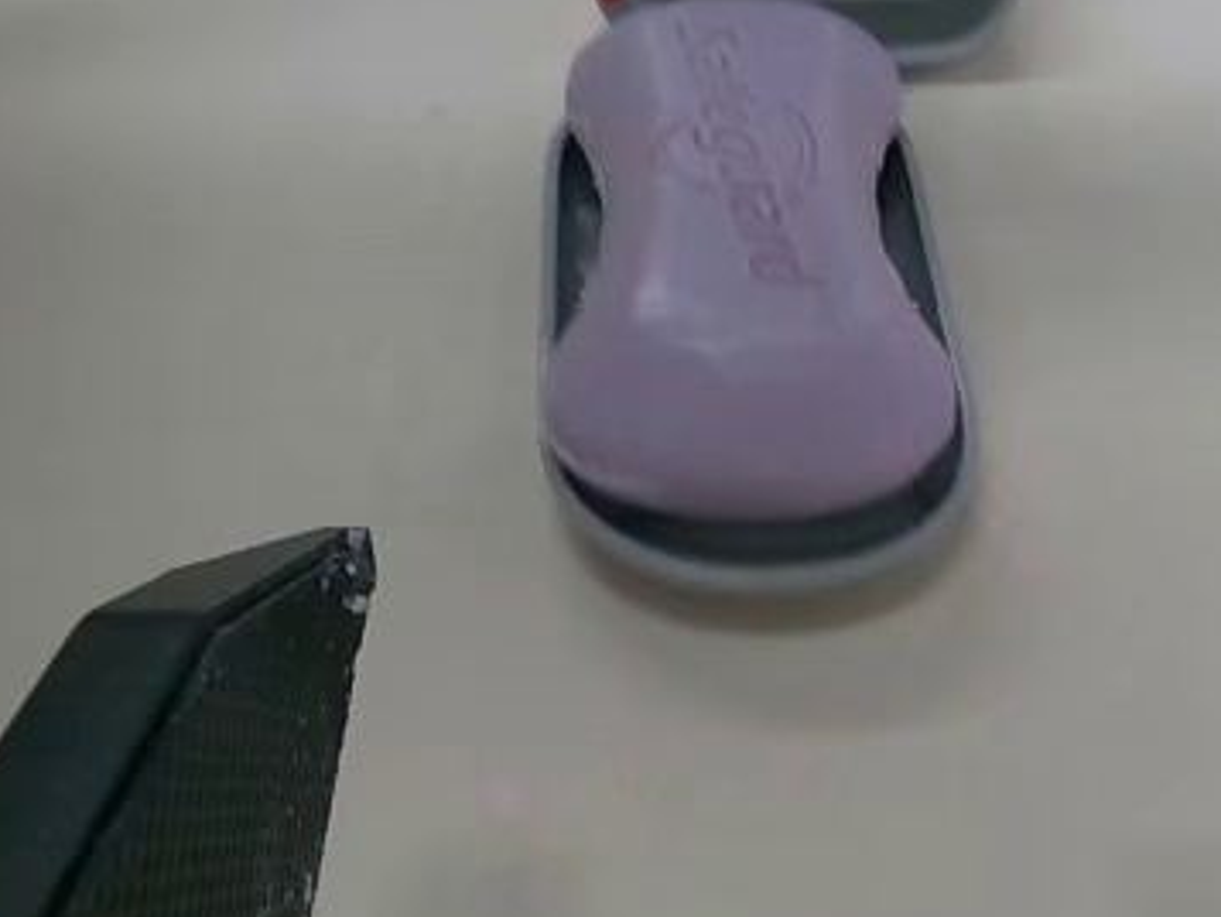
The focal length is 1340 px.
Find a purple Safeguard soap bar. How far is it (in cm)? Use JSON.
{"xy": [750, 378], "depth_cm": 15.3}
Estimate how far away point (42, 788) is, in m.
0.062
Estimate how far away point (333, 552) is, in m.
0.095
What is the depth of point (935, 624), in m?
0.155
